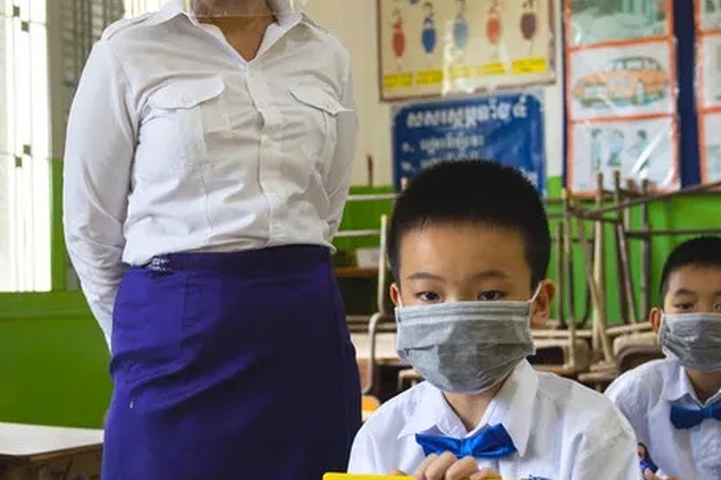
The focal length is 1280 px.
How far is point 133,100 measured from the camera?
2027mm

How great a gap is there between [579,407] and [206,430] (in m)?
0.65

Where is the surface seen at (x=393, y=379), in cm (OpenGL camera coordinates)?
(15, -65, -600)

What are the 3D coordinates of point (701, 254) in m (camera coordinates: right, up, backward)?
(0.79, -0.04, -3.06)

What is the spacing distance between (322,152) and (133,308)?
41cm

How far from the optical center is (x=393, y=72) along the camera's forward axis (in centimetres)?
717

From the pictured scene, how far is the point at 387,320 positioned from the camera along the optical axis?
600 cm

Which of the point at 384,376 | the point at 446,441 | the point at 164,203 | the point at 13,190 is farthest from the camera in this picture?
the point at 384,376

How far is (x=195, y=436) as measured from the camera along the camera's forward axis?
1.94 meters

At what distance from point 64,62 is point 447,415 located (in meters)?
3.84

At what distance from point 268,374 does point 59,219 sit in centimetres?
335

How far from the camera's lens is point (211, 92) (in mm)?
2010

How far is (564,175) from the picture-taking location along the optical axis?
663 centimetres

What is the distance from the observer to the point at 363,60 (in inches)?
285

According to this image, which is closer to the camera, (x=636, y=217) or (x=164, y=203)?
(x=164, y=203)

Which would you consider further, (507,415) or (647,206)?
(647,206)

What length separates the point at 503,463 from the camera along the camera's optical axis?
154cm

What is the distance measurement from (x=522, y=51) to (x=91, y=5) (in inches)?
97.2

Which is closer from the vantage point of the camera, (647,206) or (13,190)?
(13,190)

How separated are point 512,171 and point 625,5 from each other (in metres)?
5.08

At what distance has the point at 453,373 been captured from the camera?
154cm

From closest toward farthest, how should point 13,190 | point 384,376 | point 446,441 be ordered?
1. point 446,441
2. point 13,190
3. point 384,376

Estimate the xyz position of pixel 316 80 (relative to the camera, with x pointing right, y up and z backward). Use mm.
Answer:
(-75, 265, -2148)
